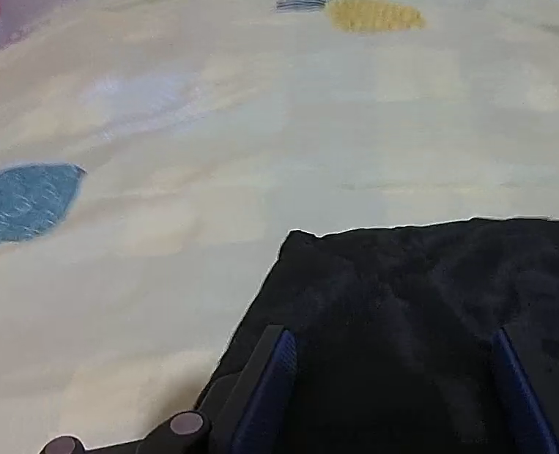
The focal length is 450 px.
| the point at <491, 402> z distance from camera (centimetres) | 9.7 |
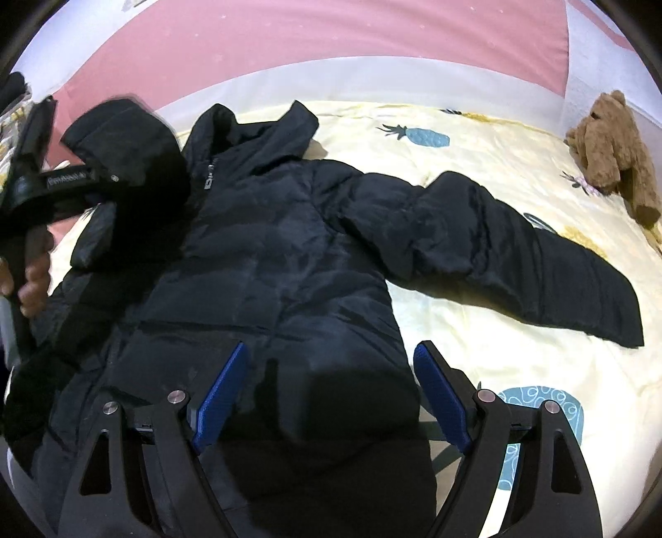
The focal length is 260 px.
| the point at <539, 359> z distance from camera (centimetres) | 16.2 |
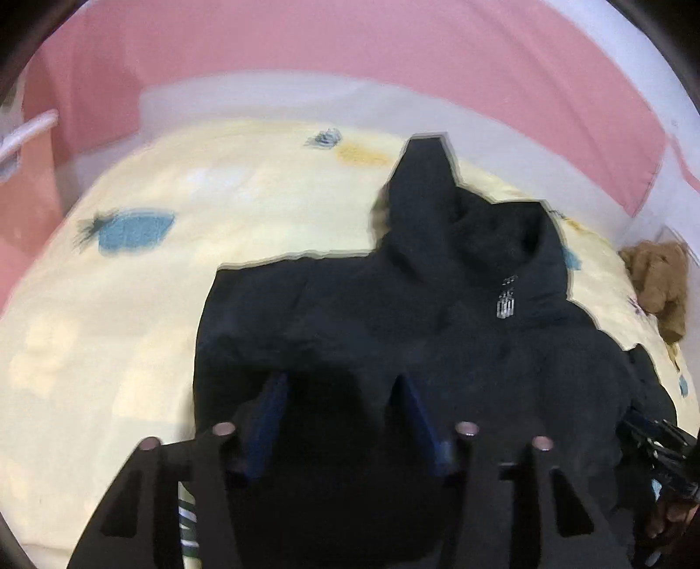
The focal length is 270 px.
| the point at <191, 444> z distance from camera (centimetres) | 6.6 |
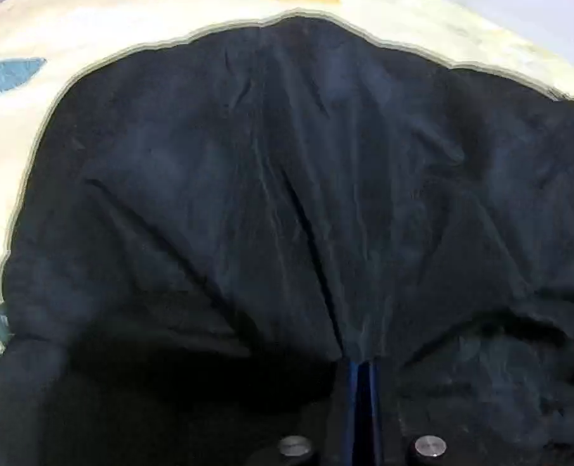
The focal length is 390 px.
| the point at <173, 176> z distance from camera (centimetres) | 15.0 |
